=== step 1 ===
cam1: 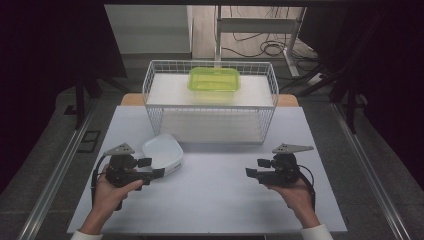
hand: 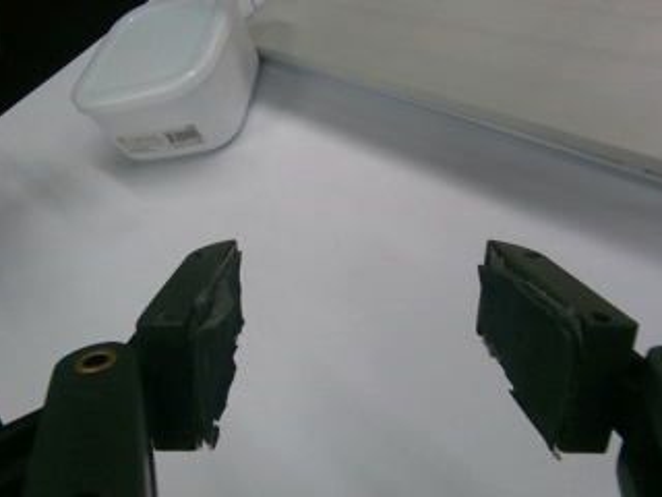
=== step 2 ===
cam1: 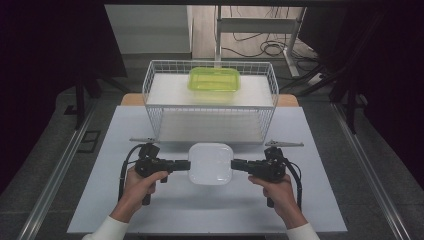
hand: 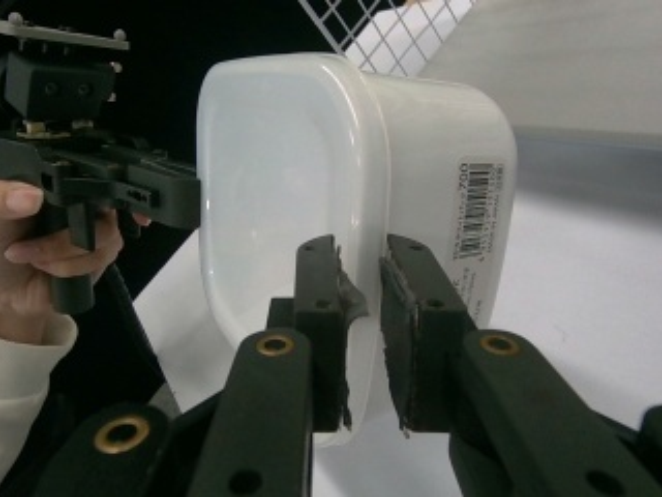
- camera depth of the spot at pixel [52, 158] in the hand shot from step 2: 212 millimetres.
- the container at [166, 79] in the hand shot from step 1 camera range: 284 millimetres.
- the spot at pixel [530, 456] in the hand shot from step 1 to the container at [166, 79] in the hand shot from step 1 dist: 285 millimetres.
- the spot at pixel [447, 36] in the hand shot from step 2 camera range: 422 millimetres.
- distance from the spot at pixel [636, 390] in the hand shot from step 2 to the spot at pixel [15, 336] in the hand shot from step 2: 350 millimetres.
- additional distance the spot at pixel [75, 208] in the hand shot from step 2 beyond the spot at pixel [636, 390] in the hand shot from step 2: 32 millimetres.
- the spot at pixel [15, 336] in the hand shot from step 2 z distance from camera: 291 millimetres.
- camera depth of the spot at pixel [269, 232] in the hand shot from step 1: 275 millimetres.
